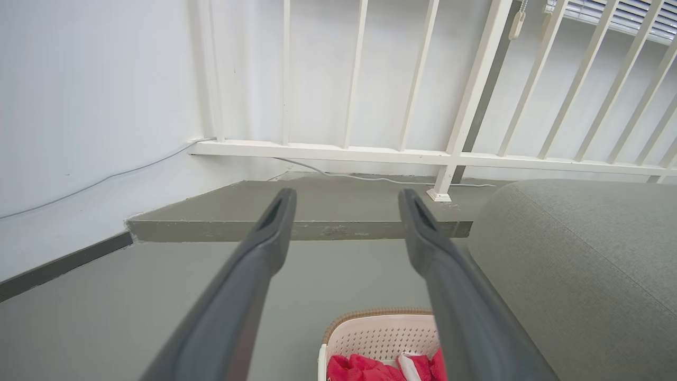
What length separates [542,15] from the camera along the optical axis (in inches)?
33.43

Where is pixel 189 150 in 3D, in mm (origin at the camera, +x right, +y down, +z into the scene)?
(-433, -91, 745)

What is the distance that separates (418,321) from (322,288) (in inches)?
10.15

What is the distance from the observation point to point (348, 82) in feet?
3.15

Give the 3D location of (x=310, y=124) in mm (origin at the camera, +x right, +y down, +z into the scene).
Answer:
(-109, -225, 1025)

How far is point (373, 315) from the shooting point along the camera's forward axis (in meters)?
0.48

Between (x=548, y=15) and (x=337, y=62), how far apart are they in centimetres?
69.4

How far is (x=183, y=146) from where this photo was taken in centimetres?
72.8

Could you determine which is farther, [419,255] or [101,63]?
[101,63]

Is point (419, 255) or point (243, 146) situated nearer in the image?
point (419, 255)

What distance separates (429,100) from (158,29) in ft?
2.94

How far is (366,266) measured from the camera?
74.3cm

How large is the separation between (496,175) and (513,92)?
14.91 inches

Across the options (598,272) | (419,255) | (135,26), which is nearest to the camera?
(419,255)

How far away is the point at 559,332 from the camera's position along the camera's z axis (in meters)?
0.43

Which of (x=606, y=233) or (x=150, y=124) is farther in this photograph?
(x=150, y=124)

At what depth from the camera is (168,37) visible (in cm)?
60.0

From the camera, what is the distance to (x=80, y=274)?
0.60m

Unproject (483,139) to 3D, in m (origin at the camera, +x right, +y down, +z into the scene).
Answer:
(0.632, -0.181, 1.106)

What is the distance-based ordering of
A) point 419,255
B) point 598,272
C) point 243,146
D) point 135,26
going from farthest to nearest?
point 243,146 > point 135,26 > point 598,272 > point 419,255

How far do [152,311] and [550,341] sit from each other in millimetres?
809

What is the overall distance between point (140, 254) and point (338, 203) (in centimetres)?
59.3

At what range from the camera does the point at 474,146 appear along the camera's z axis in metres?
1.12
